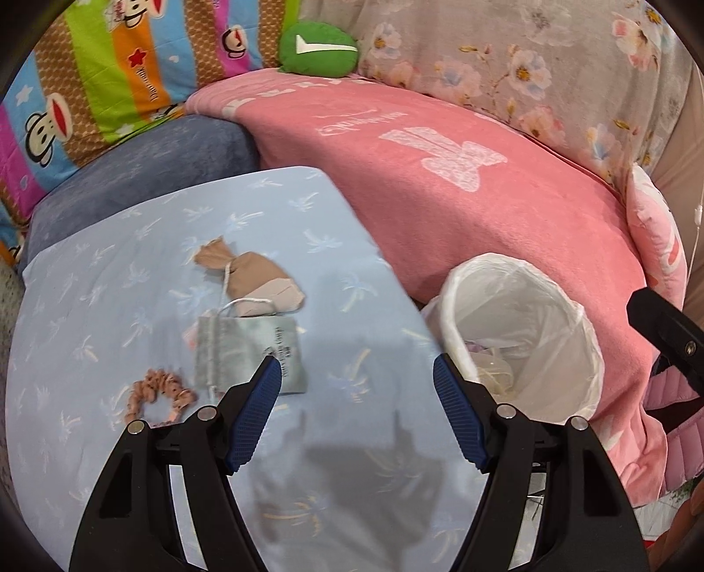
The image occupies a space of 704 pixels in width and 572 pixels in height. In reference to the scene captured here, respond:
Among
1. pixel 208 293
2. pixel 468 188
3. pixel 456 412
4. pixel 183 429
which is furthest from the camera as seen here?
pixel 468 188

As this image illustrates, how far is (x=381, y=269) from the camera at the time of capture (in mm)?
314

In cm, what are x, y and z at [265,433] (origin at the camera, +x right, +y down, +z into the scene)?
(-7.6, 11.9, 18.9)

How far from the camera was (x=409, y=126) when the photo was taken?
1.721ft

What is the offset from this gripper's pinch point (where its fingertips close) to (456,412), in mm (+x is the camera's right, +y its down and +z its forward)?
(37, 11, -43)

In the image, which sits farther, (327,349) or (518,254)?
(518,254)

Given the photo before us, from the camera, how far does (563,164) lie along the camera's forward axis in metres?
0.597

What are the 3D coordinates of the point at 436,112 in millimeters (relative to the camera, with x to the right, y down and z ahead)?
(230, -512, 650)

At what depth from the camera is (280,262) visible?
0.301 meters

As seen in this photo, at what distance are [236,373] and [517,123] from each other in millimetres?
1047

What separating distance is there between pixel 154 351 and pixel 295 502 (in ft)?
0.641

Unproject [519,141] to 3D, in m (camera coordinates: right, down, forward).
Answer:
(0.490, -0.447, 0.628)

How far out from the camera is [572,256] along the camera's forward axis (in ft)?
1.082

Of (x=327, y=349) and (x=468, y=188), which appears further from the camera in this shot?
(x=468, y=188)

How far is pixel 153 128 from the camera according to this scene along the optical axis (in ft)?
2.016

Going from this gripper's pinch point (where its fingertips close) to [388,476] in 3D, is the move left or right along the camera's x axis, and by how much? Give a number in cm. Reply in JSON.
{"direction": "right", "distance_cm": 2.4}

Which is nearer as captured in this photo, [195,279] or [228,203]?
[195,279]

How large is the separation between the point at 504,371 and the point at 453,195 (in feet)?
0.958

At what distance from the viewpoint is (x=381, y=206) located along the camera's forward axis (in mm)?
449

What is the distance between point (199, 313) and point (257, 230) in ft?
0.445

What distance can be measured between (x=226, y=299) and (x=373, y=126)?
1.478 ft

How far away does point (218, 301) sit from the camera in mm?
259

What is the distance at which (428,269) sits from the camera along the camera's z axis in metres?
0.447

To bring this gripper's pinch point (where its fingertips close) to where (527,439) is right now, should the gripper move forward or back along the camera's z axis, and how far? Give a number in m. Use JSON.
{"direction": "back", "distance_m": 0.072}

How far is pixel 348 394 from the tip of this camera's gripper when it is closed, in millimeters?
107

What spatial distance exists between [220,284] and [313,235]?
130mm

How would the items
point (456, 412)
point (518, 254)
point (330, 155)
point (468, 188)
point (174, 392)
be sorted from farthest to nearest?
point (330, 155) > point (468, 188) > point (518, 254) > point (174, 392) > point (456, 412)
